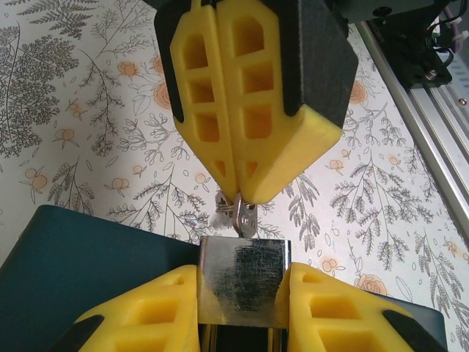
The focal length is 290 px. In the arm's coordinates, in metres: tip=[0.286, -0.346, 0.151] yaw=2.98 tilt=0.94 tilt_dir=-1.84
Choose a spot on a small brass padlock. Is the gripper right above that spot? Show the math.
Small brass padlock: pixel (242, 282)
Spot straight below the gripper: (242, 280)
Offset right in the image ≈ -0.002 m
Offset up in the image ≈ -0.002 m
Image right, in the arm's axes = (cos(yaw), sin(yaw)) = (cos(2.98), sin(2.98)) = (-0.987, 0.161)
Image up, in the arm's axes = (-sin(yaw), cos(yaw)) = (-0.161, -0.987)
Move = offset right · image right + offset up · image up = -0.002 · (-0.987, 0.161) + (-0.002) · (-0.161, -0.987) = (0.002, 0.002) m
Target = tip + move = (0.286, -0.346) + (0.002, 0.002) = (0.288, -0.344) m
Distance to move = √(0.002² + 0.002²) = 0.003 m
Lined up (within 0.02 m)? 0.003 < 0.02, so yes
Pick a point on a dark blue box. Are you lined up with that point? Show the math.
Dark blue box: pixel (88, 271)
Spot straight below the gripper: (242, 280)
Offset right in the image ≈ -0.052 m
Offset up in the image ≈ 0.004 m
Image right, in the arm's axes = (cos(yaw), sin(yaw)) = (cos(2.98), sin(2.98)) = (-0.987, 0.161)
Image up, in the arm's axes = (-sin(yaw), cos(yaw)) = (-0.161, -0.987)
Move = offset right · image right + offset up · image up = -0.052 · (-0.987, 0.161) + 0.004 · (-0.161, -0.987) = (0.051, -0.012) m
Target = tip + move = (0.286, -0.346) + (0.051, -0.012) = (0.337, -0.358) m
Distance to move = √(0.051² + (-0.012)²) = 0.052 m
Lined up (within 0.02 m)? 0.052 ≥ 0.02, so no
